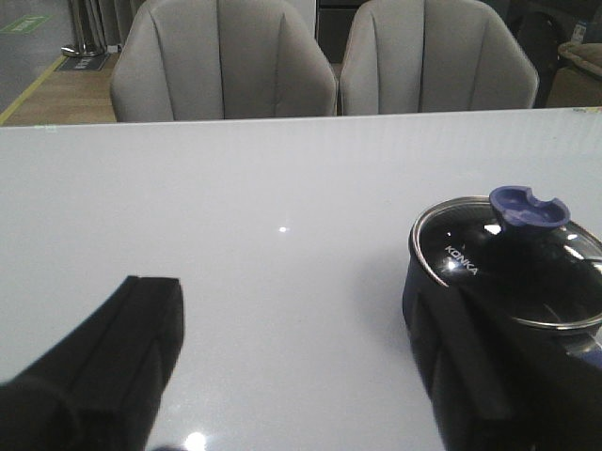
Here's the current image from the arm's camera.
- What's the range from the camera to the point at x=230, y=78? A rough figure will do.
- Approx. 1.05 meters.
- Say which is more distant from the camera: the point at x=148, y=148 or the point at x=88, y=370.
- The point at x=148, y=148.
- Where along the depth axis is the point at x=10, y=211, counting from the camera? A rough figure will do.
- Approx. 0.58 meters.
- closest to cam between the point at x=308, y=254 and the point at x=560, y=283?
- The point at x=560, y=283.
